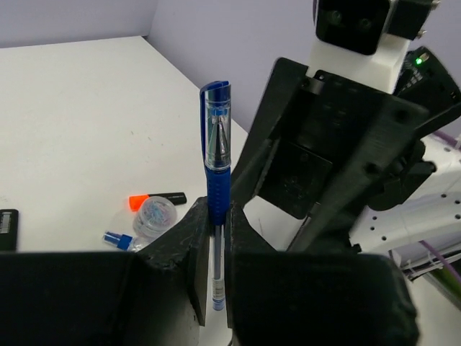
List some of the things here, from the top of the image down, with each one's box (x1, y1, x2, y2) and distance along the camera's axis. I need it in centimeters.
black plastic device: [316, 0, 390, 55]; 15.3 cm
orange and black marker: [129, 192, 187, 212]; 48.2 cm
clear plastic jar: [133, 196, 177, 240]; 44.8 cm
black plastic device: [0, 209, 19, 252]; 37.9 cm

